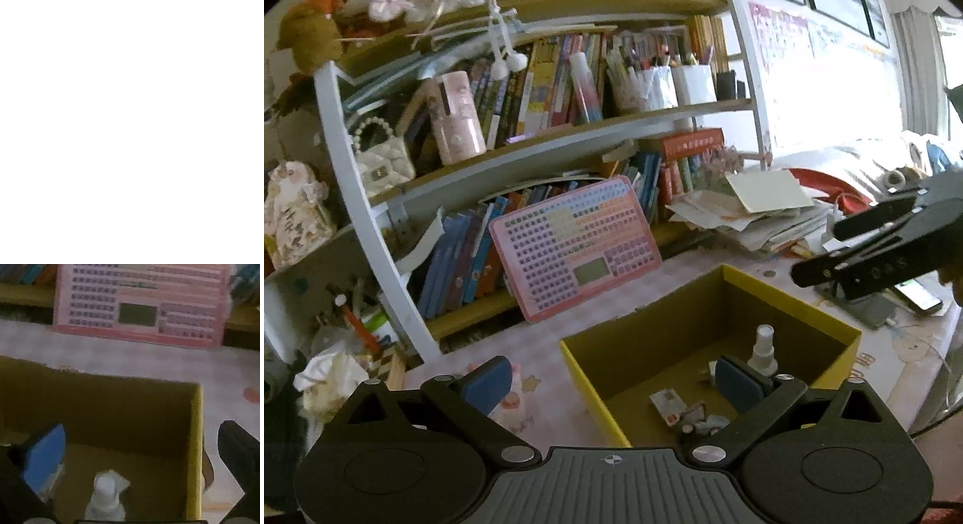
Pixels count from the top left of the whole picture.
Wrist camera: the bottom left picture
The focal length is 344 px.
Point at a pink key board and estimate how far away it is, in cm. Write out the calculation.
Pixel: (144, 284)
Edges: (58, 273), (230, 292)
Size in the image = sqrt((230 - 58)^2 + (292 - 273)^2) = 173 px
Actual size ≈ 32.2 cm
Distance from the camera = focal length * actual size / size in the image = 344 * 32.2 / 173 = 64.0 cm
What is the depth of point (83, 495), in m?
0.349
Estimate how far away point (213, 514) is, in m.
0.337
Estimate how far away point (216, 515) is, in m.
0.335
